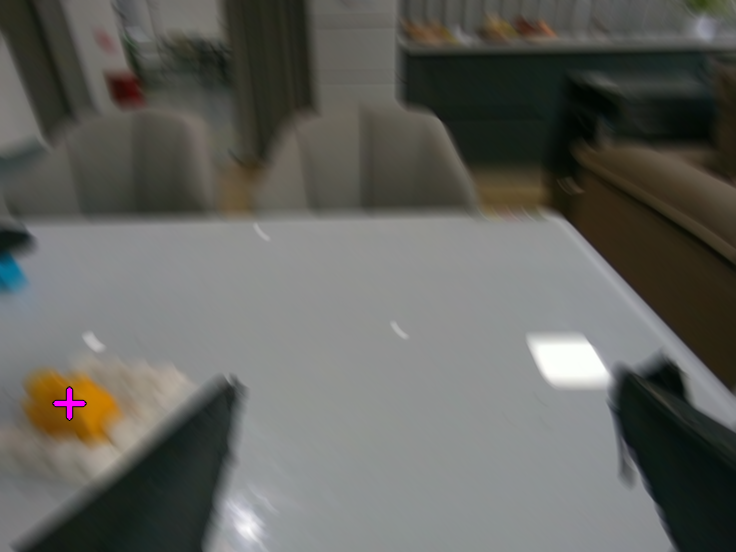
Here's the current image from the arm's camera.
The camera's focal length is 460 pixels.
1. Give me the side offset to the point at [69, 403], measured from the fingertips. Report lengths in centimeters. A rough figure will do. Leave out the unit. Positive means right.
-24
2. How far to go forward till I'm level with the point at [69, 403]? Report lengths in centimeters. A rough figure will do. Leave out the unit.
18
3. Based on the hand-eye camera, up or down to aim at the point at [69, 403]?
down
